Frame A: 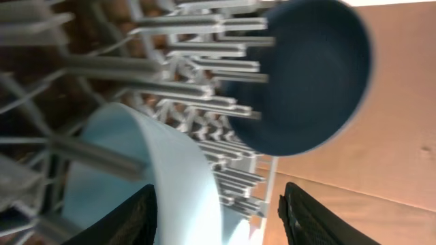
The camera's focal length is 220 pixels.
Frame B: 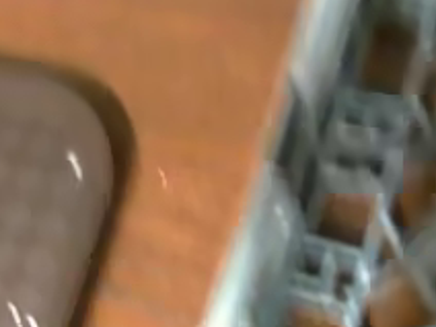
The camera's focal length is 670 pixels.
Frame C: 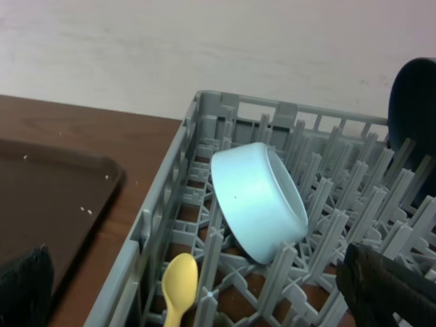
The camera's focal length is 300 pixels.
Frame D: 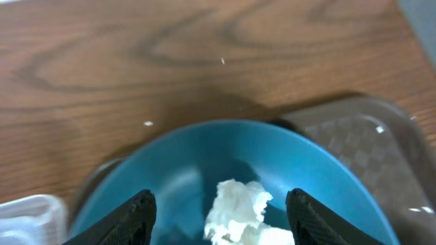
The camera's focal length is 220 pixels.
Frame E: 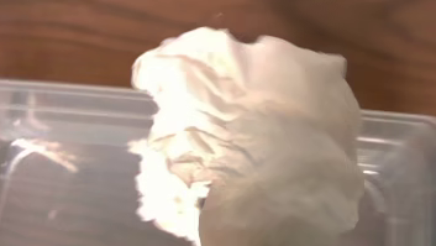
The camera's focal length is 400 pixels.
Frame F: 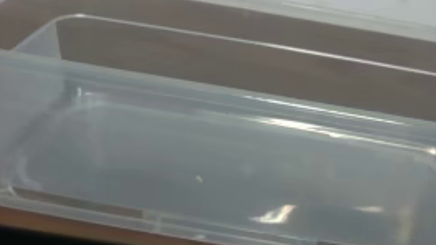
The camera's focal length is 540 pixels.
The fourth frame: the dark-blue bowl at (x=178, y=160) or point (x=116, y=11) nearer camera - The dark-blue bowl at (x=178, y=160)
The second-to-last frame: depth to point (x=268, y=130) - 87mm
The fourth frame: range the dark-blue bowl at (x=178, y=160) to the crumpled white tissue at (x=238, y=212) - 60mm
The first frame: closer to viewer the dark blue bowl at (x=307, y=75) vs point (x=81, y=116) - Point (x=81, y=116)
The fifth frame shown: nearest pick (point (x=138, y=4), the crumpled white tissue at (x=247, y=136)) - The crumpled white tissue at (x=247, y=136)
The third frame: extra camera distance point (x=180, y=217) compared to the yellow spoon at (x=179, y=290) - 113mm
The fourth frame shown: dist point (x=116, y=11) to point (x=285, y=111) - 211mm
